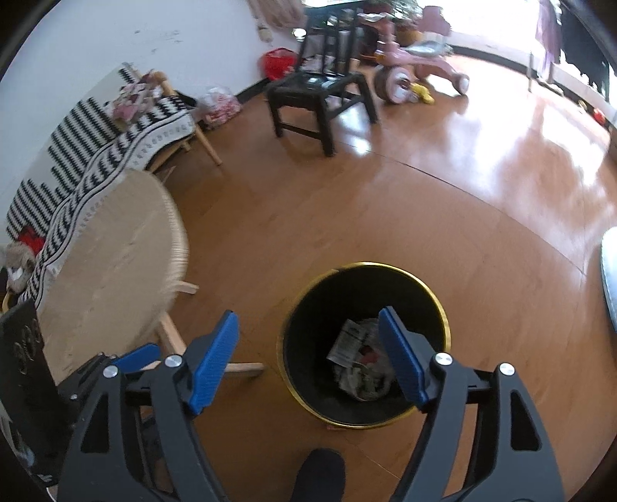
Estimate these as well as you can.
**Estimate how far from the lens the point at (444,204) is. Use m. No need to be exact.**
0.65 m

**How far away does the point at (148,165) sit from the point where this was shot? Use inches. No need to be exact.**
32 in

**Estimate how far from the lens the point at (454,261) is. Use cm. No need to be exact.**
56 cm

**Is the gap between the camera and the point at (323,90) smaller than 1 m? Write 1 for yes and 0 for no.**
1

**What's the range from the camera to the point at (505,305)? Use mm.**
449 mm

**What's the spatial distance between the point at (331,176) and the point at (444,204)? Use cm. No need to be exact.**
42 cm

